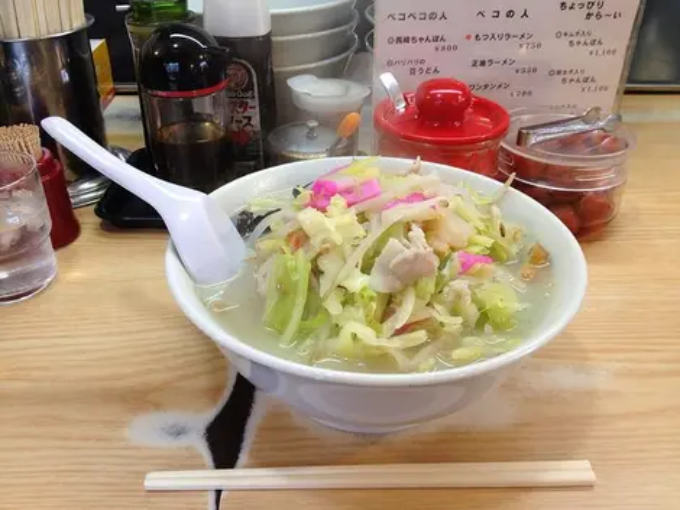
How wide should I open the fingers to get around the wooden chopstick near (384,478)? A rough figure will do. 1 cm
Roughly how long would you say the dark sauce bottle near (187,106) is? A rough figure will do. 12 cm
Longest side of the red jar lid near (443,116) — how long? A rough figure will do. 9 cm
How long is the wooden chopstick near (384,478) from one end to the other? A rough figure will do. 23 cm
Say which is more distant from the camera: the wooden chopstick near (384,478) or the red jar lid near (443,116). The red jar lid
